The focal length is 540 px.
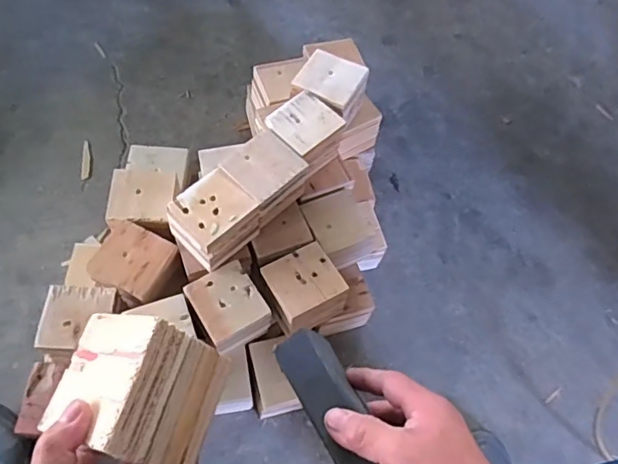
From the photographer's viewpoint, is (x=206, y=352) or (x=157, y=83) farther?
(x=157, y=83)

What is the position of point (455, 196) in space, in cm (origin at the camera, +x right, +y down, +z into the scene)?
(27.4, -6.6, 101.6)

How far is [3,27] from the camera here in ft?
3.671

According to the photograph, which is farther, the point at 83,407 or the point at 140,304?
the point at 140,304

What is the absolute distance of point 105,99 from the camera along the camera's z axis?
3.475 feet

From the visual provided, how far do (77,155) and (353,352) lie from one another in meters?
0.619

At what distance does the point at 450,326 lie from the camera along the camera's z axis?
34.82 inches

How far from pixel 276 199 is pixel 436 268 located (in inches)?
13.95

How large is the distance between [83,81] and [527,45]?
0.959 metres

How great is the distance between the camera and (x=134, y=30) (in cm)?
116.7

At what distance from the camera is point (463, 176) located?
1037mm

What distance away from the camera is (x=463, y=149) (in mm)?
1062

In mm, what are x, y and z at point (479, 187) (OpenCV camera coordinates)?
(322, -85, 1028)

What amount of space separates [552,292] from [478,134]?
0.343 m

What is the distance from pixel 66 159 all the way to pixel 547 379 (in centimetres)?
91.1

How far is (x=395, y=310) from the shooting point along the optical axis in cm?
88.8

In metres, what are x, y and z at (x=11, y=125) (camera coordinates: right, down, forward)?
(-0.569, -0.203, 1.003)

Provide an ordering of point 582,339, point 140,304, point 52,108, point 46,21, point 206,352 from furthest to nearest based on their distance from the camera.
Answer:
point 46,21 → point 52,108 → point 582,339 → point 140,304 → point 206,352

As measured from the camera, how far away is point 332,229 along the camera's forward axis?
782 millimetres

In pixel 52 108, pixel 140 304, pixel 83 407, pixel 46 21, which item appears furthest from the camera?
pixel 46 21

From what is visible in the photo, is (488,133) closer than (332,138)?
No

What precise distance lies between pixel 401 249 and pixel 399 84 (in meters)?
0.401

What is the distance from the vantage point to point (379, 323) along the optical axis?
87.9cm
